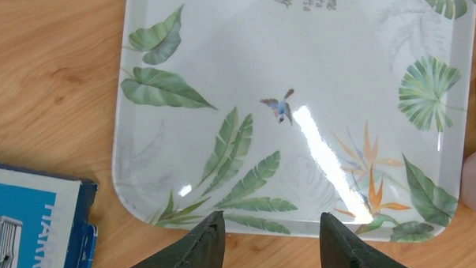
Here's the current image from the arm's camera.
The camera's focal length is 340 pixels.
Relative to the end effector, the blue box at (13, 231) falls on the left.
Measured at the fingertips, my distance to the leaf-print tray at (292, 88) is 18 centimeters.
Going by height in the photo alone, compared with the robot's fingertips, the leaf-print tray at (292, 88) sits higher.
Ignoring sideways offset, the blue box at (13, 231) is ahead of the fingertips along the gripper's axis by 4 centimeters.
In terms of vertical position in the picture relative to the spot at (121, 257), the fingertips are further up.
